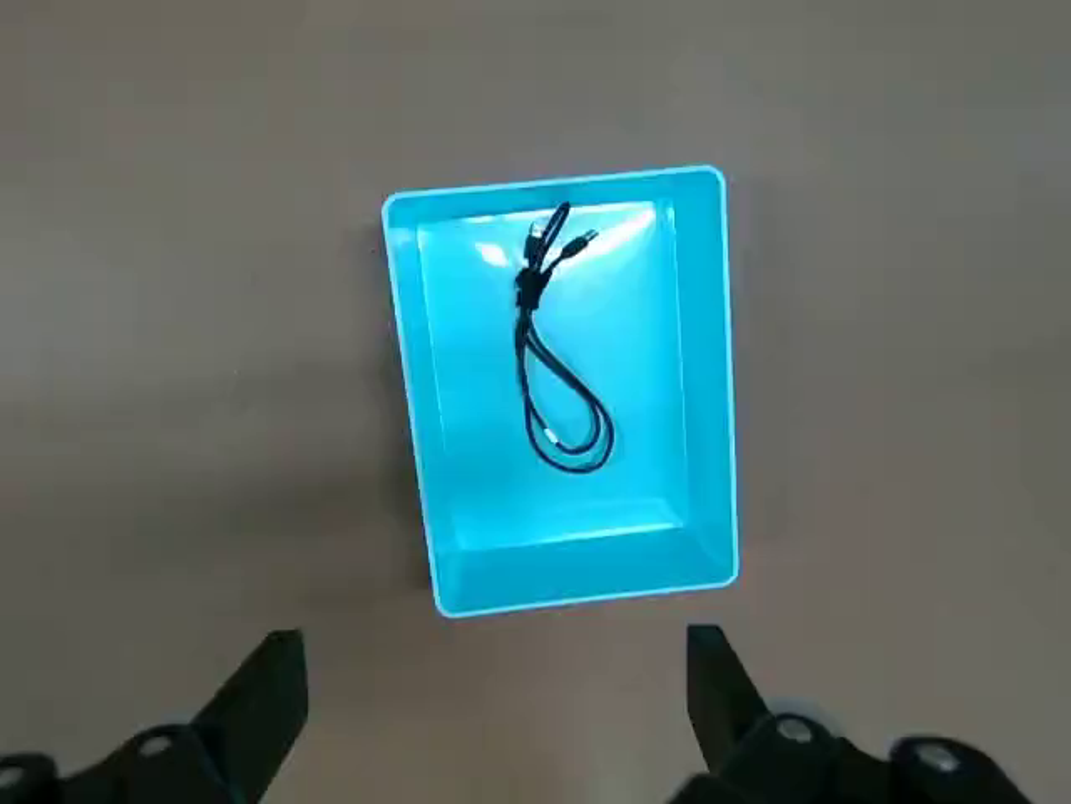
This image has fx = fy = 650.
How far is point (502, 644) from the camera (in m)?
0.615
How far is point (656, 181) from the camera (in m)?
0.483
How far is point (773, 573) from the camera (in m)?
0.617
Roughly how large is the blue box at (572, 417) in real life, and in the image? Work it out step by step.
True size: about 32.0 cm
Endpoints: (552, 180), (589, 600)
Size in the image = sqrt((589 - 552)^2 + (600 - 180)^2) = 422 px
